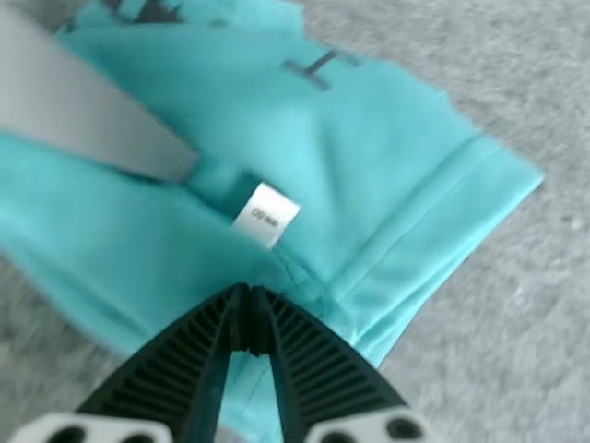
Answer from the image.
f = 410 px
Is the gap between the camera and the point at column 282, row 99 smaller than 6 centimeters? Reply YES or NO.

NO

